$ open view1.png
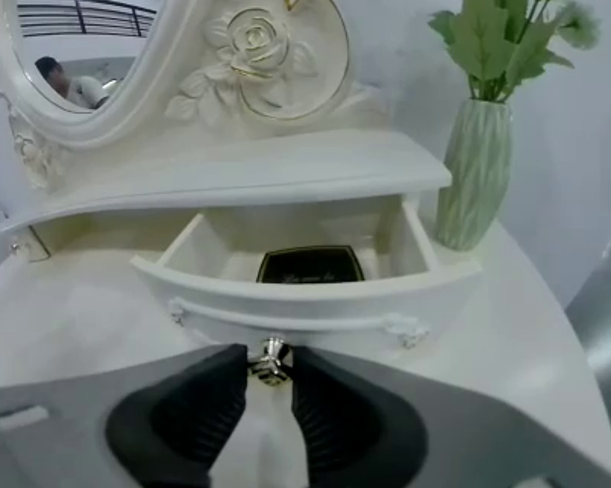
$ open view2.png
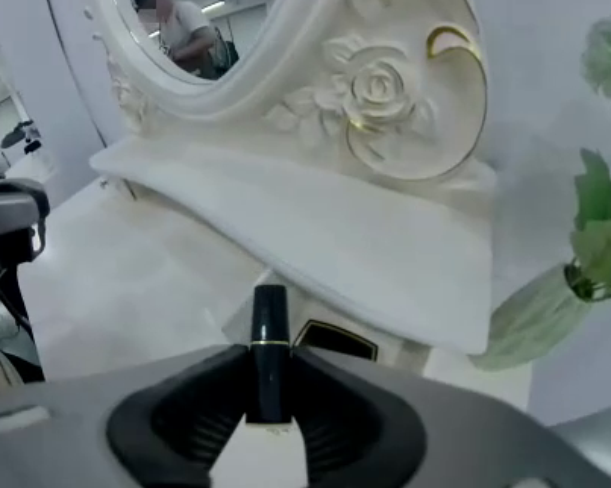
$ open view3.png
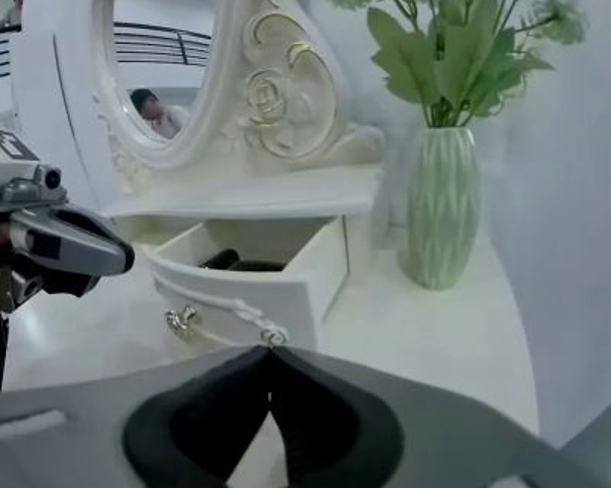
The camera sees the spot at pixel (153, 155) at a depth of 39.1 centimetres.
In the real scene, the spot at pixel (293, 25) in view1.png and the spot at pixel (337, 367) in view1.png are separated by 26.3 centimetres, point to point.
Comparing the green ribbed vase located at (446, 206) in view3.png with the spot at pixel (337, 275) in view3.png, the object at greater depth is the spot at pixel (337, 275) in view3.png.
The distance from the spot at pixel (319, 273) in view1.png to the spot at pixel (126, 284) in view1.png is 21.6 centimetres.
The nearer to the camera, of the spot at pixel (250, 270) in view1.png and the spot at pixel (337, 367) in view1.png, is the spot at pixel (337, 367) in view1.png.
